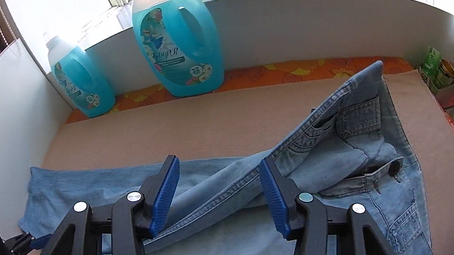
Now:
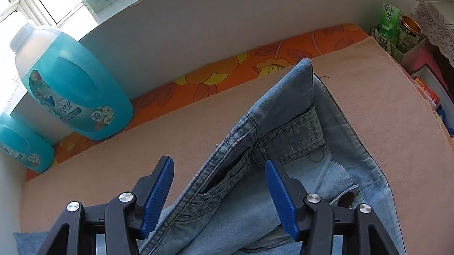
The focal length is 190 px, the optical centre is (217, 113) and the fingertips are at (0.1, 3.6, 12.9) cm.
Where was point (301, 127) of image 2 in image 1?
[369, 109]
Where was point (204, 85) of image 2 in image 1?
[291, 74]
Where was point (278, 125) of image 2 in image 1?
[356, 102]
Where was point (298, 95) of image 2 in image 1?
[373, 83]
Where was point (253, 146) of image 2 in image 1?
[339, 112]
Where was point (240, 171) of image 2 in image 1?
[328, 128]
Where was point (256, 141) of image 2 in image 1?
[341, 109]
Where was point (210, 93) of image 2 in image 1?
[296, 80]
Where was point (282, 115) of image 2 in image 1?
[360, 94]
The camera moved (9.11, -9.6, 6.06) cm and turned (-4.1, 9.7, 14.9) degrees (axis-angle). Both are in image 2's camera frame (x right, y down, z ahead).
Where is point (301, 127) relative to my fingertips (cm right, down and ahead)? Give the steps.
Same point in image 1: (369, 109)
Lens distortion: too large to triangulate
Depth by eye: about 20.4 cm
Right of the camera: about 9.7 cm
Down from the camera: about 1.7 cm
Offset = (right, down, depth) - fingertips = (9.7, 1.7, 20.4) - (0.1, 3.6, 12.9) = (9.6, -1.9, 7.5) cm
Between the fingers? no
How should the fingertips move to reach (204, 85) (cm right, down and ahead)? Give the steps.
Same point in image 1: (291, 74)
Lens distortion: too large to triangulate
Depth by eye: about 35.1 cm
Right of the camera = (x - centre x) * depth / focal length = (204 - 217) * 35.1 / 190 = -2.4 cm
Down from the camera = (y - centre y) * depth / focal length = (85 - 113) * 35.1 / 190 = -5.2 cm
Offset = (right, down, depth) - fingertips = (-2.4, -5.2, 35.1) - (0.1, 3.6, 12.9) = (-2.5, -8.8, 22.2) cm
Between the fingers? no
